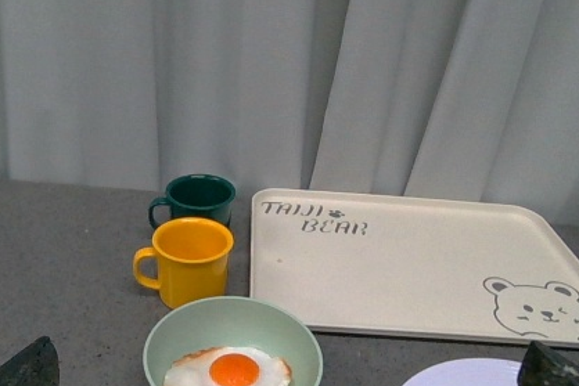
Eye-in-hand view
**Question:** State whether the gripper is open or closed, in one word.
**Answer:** open

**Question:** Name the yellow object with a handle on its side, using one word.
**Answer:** mug

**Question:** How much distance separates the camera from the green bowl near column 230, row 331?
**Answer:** 46.9 centimetres

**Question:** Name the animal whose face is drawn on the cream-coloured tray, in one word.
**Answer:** bear

